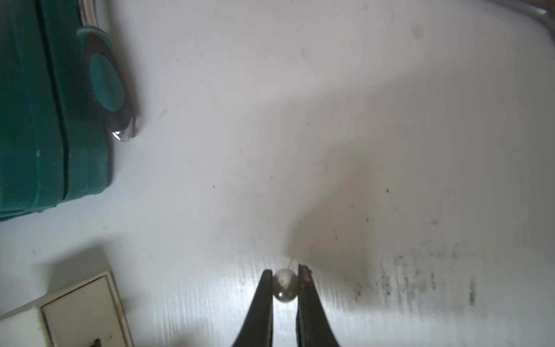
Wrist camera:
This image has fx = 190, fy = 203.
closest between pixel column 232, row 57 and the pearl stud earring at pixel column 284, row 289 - the pearl stud earring at pixel column 284, row 289
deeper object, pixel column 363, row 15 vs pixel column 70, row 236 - pixel column 70, row 236
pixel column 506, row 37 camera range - 8cm
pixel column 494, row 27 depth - 8cm
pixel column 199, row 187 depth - 12cm
